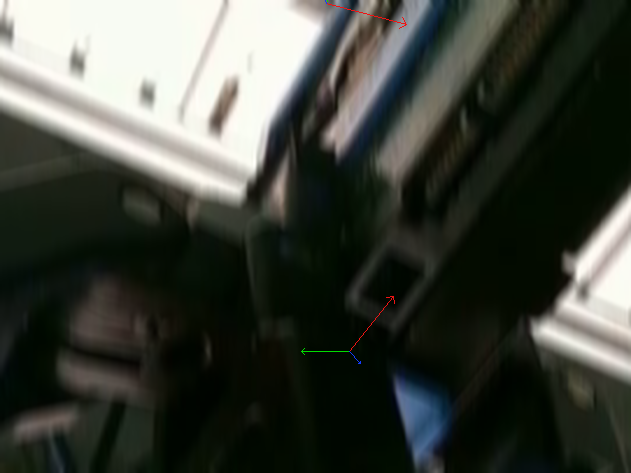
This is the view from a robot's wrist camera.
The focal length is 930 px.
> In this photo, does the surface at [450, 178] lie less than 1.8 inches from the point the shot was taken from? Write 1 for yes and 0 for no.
0
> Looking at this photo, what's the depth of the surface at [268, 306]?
4.0 inches.
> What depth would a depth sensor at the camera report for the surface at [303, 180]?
5.6 inches.
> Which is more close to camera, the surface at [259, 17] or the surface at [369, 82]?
The surface at [369, 82].
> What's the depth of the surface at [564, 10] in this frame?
4.2 inches.
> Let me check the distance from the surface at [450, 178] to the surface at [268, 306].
1.2 inches.
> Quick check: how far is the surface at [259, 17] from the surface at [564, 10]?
15.6 inches.
